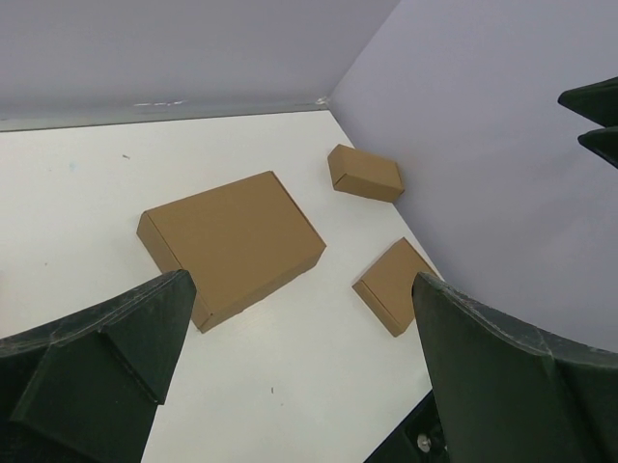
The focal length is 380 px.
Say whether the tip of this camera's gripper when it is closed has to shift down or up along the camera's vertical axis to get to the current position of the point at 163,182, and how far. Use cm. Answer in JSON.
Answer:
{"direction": "up", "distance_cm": 10.8}

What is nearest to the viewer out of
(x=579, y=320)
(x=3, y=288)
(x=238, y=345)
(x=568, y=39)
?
(x=3, y=288)

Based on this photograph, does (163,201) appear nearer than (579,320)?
Yes

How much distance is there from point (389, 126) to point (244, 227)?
540mm

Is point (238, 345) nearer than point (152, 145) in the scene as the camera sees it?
Yes

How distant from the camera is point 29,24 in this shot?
0.495 meters

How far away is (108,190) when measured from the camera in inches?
23.58

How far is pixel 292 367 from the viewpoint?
61.1 cm

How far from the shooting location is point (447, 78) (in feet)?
2.763

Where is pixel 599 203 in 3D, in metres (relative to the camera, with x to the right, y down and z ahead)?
(0.537, -0.060, 0.701)

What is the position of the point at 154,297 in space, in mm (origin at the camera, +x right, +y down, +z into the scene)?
(-49, 19, 116)

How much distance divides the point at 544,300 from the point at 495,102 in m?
0.436

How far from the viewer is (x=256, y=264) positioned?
0.597 m

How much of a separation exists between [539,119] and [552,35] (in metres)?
0.149

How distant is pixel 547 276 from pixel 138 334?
0.880m

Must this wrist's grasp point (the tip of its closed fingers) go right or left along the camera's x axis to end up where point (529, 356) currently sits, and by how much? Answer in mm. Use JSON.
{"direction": "right", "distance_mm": 44}

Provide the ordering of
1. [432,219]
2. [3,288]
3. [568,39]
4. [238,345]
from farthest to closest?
1. [432,219]
2. [568,39]
3. [238,345]
4. [3,288]

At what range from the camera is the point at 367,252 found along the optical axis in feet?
2.739

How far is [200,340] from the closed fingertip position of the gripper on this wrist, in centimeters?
46.1

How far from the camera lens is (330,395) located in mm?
620

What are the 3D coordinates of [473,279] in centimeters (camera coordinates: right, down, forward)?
(38.9, 10.7, 91.2)

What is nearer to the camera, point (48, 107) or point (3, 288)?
point (3, 288)

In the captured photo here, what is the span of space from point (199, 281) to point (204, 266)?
0.025m

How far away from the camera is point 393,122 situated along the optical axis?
0.963 m

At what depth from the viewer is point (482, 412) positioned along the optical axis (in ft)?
0.288

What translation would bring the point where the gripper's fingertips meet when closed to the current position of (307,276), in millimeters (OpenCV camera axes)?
(-6, 62, 570)

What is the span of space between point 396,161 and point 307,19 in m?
0.403
